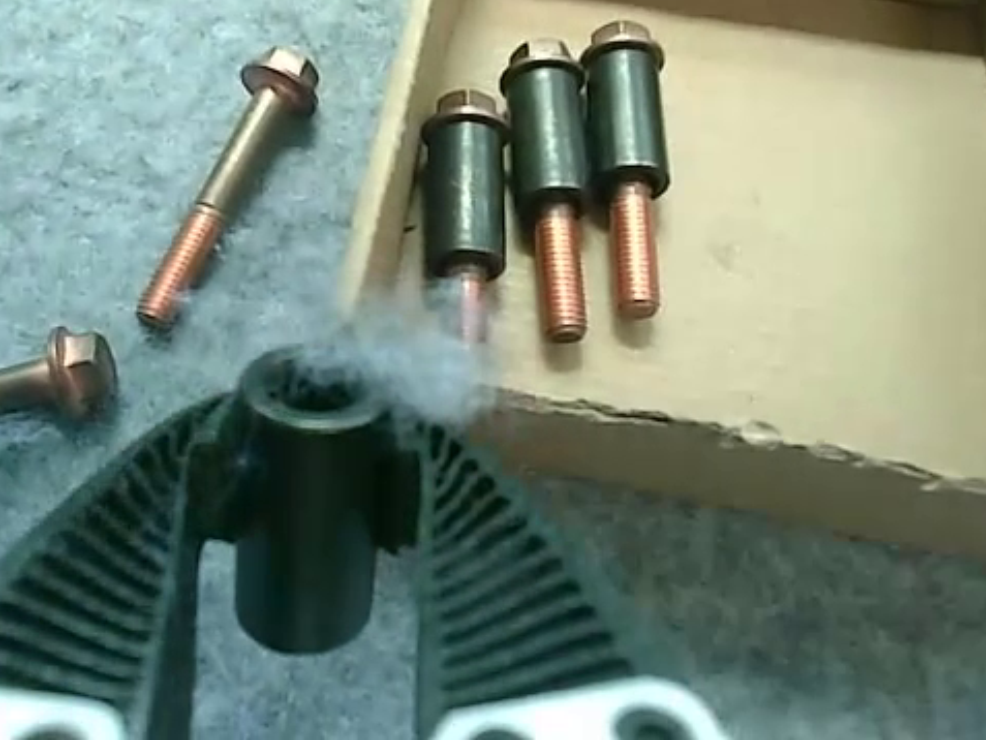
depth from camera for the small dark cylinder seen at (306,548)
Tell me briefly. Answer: I'd estimate 11.6 centimetres.
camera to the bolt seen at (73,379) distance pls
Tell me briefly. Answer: Approximately 18.8 centimetres.
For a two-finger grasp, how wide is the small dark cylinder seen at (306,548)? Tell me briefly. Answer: It measures about 1.5 centimetres.
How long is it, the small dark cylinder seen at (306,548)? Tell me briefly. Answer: It measures roughly 3.7 centimetres.
